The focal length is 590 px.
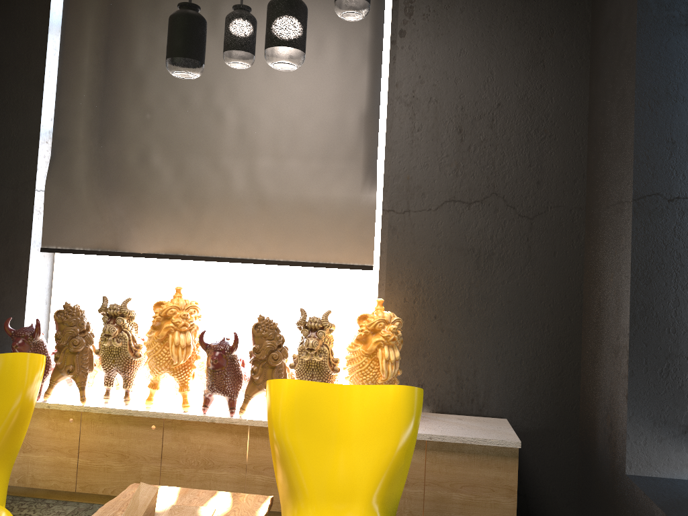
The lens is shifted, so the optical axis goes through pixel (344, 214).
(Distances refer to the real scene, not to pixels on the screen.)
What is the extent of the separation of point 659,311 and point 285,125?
7.65ft

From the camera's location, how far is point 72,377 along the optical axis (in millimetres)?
3154

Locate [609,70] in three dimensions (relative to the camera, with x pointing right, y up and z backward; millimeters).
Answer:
(1372, 749, -3077)

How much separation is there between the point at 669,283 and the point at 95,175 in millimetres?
3370

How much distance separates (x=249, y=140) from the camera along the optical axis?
3798mm

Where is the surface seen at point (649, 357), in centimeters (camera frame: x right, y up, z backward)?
(135, -63, -263)

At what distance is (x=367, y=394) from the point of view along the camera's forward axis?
94.6 inches

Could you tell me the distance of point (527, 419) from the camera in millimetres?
3321

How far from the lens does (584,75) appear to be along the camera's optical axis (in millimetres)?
3407

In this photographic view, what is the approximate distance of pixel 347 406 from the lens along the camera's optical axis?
2405 millimetres

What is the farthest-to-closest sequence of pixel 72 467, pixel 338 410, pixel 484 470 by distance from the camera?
1. pixel 72 467
2. pixel 484 470
3. pixel 338 410

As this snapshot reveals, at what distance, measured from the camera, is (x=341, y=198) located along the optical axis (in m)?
3.71

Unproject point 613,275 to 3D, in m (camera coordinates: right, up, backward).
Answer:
(1.30, -0.29, -2.87)

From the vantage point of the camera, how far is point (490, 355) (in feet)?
11.0

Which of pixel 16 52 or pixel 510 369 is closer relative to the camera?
pixel 510 369

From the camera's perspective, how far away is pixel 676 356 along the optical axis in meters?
2.62

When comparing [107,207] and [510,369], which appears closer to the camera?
[510,369]

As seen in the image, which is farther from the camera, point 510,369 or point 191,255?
point 191,255

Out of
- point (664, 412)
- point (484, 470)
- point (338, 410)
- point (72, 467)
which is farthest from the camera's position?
point (72, 467)

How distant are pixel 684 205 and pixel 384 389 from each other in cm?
157

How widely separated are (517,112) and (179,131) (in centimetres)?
210

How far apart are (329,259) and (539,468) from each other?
1680 mm

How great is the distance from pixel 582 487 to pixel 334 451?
1.65 m
